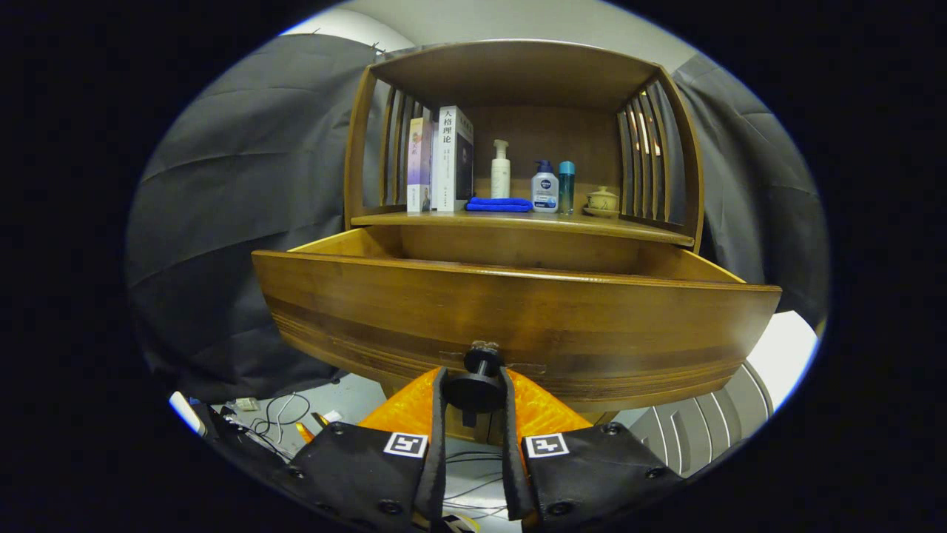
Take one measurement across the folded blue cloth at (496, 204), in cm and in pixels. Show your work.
Actual size ≈ 13.3 cm
Opposite edges: (467, 204), (532, 205)
Apparent size = √((532 - 467)² + (205 - 204)²) = 65 px
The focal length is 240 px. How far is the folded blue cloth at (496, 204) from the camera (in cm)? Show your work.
Distance from the camera = focal length × actual size / apparent size = 240 × 13.3 / 65 = 49.1 cm
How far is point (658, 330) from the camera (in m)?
0.13
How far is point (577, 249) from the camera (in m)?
0.39
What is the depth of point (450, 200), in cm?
44.8
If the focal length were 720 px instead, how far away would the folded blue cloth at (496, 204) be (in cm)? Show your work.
Distance from the camera = focal length × actual size / apparent size = 720 × 13.3 / 65 = 147.3 cm
